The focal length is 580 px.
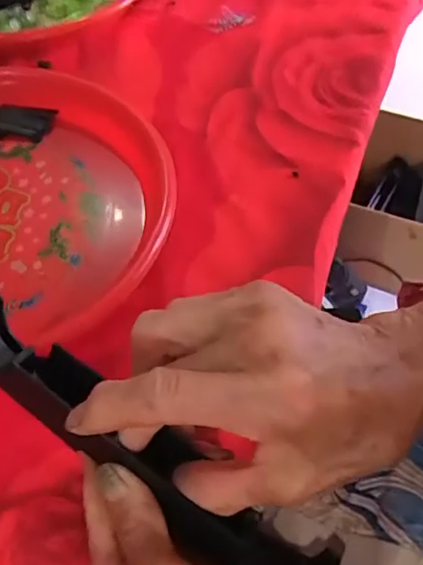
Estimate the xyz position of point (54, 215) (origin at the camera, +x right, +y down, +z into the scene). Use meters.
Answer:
(-0.106, -0.045, 0.381)

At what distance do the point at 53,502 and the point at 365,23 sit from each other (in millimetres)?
479

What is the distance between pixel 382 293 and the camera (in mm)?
850

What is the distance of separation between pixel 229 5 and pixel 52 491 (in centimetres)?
44.2

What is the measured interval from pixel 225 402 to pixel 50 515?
137mm

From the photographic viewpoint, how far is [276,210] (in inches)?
15.79

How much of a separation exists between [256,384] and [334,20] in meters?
0.442

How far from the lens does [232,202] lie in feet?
1.299

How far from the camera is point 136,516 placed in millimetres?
232

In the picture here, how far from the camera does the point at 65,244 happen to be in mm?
368

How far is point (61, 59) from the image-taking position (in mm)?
469

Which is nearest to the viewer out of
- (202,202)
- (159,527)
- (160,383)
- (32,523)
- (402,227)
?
(160,383)

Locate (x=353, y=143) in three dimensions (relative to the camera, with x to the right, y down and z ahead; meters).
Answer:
(0.106, -0.105, 0.444)

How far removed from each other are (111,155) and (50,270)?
0.347 ft

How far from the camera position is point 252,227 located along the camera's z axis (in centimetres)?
39.1

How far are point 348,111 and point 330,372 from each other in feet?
1.027

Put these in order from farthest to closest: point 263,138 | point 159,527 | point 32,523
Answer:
point 263,138, point 32,523, point 159,527

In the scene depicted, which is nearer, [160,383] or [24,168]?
[160,383]

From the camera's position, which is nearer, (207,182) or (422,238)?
(207,182)

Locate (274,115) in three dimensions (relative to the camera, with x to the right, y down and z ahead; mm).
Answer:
(49, -130, 454)

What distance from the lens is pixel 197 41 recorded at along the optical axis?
502 millimetres

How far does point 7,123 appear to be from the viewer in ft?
1.391

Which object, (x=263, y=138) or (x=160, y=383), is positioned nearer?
(x=160, y=383)
